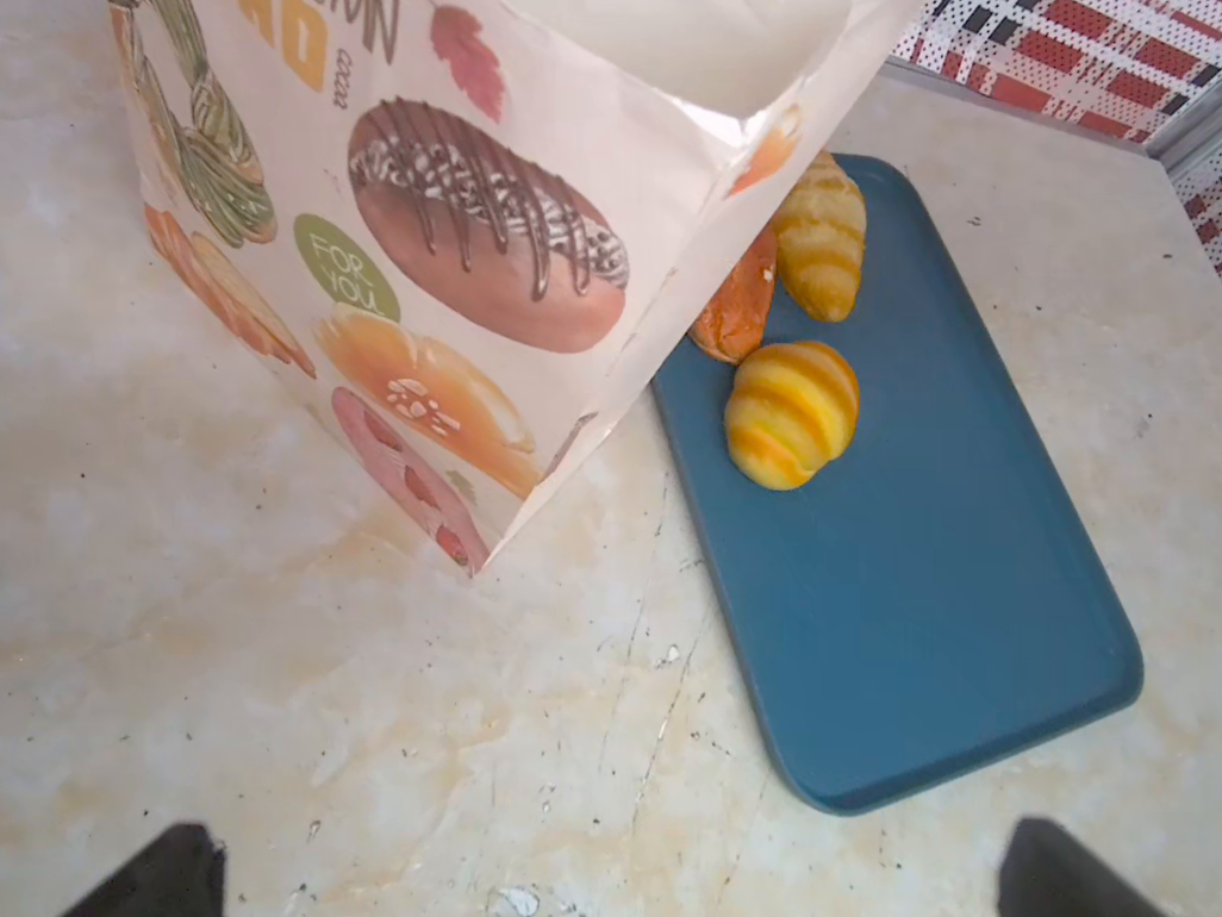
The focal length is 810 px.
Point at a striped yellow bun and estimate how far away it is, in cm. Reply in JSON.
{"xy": [796, 399], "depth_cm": 41.6}
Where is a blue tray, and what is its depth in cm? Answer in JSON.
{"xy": [930, 632], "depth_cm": 43.8}
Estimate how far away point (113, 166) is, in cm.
38.7
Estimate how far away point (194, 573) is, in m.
0.323
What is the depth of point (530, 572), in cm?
37.5
